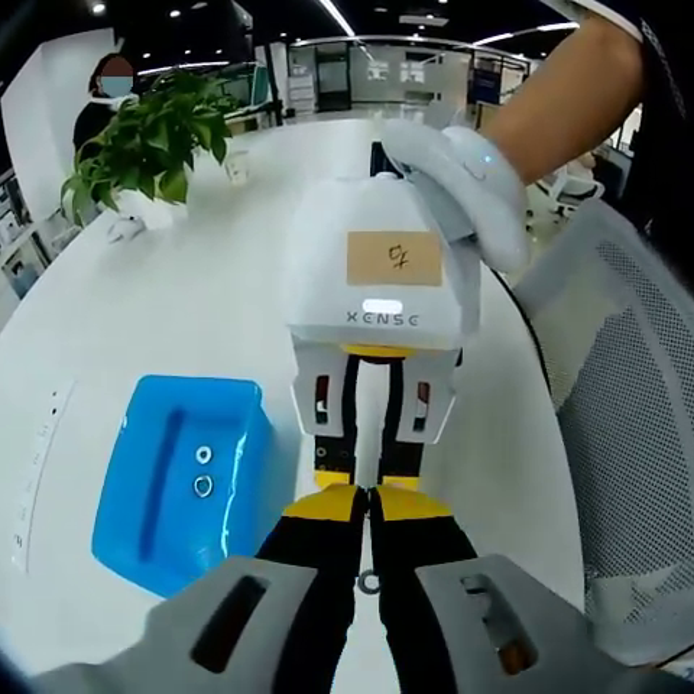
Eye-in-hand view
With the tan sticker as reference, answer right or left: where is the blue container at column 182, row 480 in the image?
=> Left.
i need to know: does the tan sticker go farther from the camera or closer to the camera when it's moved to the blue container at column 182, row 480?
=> Farther.
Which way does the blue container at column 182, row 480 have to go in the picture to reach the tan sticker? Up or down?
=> Up.
